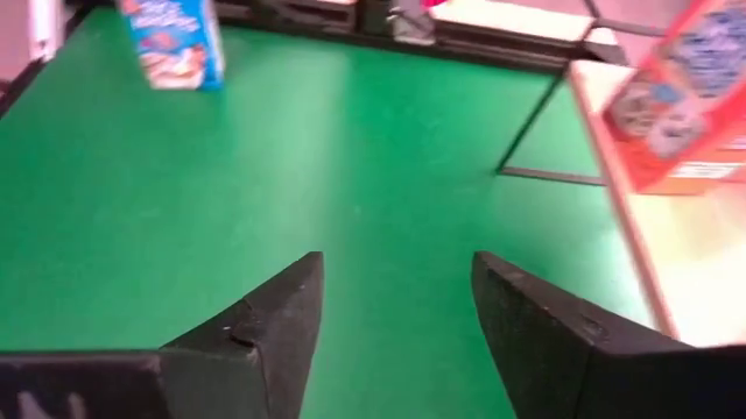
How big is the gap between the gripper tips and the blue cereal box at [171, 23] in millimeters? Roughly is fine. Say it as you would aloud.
Three hundred eighty-four millimetres
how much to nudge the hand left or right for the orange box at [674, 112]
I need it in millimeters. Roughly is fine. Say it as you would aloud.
One hundred fifty-six millimetres to the right
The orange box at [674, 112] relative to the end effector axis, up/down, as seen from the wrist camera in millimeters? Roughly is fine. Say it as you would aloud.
Thirty-three millimetres up
